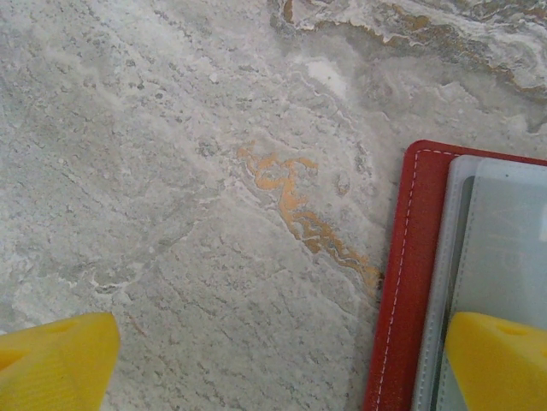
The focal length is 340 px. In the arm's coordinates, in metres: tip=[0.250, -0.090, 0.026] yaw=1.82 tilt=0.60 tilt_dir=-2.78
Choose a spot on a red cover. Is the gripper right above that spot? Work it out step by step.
Red cover: pixel (403, 306)
Where the gripper would land: (285, 322)
Gap right in the picture ≈ 0.036 m
Gap up in the picture ≈ 0.006 m
Picture right, in the arm's axes = (cos(yaw), sin(yaw)) = (cos(1.82), sin(1.82)) = (-0.247, 0.969)
Picture up, in the arm's axes = (-sin(yaw), cos(yaw)) = (-0.969, -0.247)
Move = gap right × picture right + gap up × picture up = 0.036 × (-0.247, 0.969) + 0.006 × (-0.969, -0.247) = (-0.015, 0.033) m
Goal = tip + move = (0.250, -0.090) + (-0.015, 0.033) = (0.235, -0.057) m
Distance to move = √((-0.015)² + 0.033²) = 0.036 m
Lined up (within 0.02 m)? 0.036 ≥ 0.02, so no
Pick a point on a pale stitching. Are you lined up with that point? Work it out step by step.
Pale stitching: pixel (426, 150)
Where the gripper would land: (285, 322)
Gap right in the picture ≈ 0.046 m
Gap up in the picture ≈ 0.054 m
Picture right, in the arm's axes = (cos(yaw), sin(yaw)) = (cos(1.82), sin(1.82)) = (-0.247, 0.969)
Picture up, in the arm's axes = (-sin(yaw), cos(yaw)) = (-0.969, -0.247)
Move = gap right × picture right + gap up × picture up = 0.046 × (-0.247, 0.969) + 0.054 × (-0.969, -0.247) = (-0.064, 0.031) m
Goal = tip + move = (0.250, -0.090) + (-0.064, 0.031) = (0.186, -0.059) m
Distance to move = √((-0.064)² + 0.031²) = 0.071 m
Lined up (within 0.02 m)? 0.071 ≥ 0.02, so no
